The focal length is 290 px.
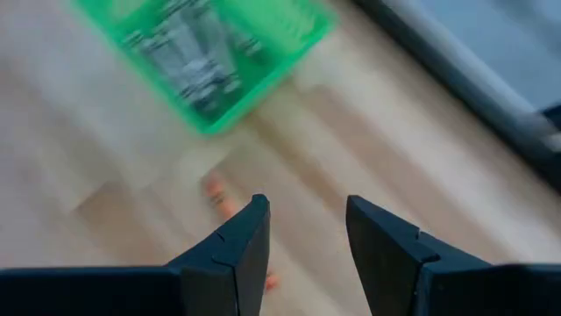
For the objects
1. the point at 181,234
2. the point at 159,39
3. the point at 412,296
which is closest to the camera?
the point at 412,296

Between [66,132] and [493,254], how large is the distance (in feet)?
1.096

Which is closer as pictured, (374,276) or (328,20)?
(374,276)

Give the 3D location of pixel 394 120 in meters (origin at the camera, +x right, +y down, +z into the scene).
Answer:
(0.088, -0.030, 0.231)

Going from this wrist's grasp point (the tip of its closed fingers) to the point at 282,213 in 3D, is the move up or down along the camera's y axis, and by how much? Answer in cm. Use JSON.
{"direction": "down", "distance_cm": 2.2}

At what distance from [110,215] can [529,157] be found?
32.0 centimetres

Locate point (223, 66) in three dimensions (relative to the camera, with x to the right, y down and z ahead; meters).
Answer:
(-0.048, -0.070, 0.218)

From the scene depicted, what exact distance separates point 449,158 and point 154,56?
0.247m

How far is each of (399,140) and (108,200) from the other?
224mm

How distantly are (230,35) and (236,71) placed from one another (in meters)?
0.030

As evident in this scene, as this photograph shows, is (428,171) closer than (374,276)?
No

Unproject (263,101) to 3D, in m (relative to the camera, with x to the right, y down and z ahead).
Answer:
(-0.018, -0.045, 0.227)

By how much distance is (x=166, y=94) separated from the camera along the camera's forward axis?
168 millimetres

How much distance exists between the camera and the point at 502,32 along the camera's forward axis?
260 millimetres

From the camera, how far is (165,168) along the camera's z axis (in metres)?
0.210

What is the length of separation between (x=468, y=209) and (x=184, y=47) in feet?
0.836

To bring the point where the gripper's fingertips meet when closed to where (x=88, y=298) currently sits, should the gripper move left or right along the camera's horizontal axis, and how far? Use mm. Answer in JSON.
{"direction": "left", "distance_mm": 35}

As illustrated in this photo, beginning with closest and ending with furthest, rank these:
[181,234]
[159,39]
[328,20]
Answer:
[328,20], [181,234], [159,39]

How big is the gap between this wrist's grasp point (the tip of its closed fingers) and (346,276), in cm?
11.9

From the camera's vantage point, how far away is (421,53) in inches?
9.14

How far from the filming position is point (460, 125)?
23.4 cm

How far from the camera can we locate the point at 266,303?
19.5 centimetres

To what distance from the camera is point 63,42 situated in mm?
226

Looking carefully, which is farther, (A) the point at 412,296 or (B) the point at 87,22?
(B) the point at 87,22

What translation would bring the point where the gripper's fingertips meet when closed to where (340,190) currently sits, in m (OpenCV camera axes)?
(0.031, 0.006, 0.106)

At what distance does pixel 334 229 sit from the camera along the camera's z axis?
20.9cm

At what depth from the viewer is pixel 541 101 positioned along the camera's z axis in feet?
0.810
